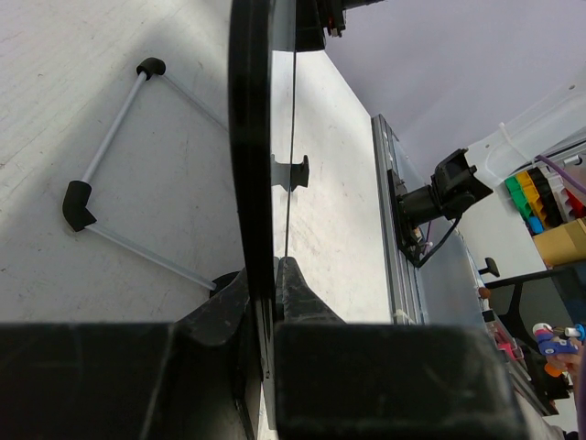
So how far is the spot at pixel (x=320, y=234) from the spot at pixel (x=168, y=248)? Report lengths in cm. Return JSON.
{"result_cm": 19.5}

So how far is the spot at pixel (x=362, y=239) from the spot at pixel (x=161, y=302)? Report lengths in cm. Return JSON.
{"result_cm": 32.0}

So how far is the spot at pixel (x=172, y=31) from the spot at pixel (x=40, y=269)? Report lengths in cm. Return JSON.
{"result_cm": 23.9}

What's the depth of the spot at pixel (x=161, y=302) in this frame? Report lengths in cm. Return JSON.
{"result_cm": 20.0}

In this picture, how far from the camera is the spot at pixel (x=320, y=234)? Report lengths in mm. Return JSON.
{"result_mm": 382}

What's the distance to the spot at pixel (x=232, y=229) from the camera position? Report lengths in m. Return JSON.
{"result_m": 0.274}

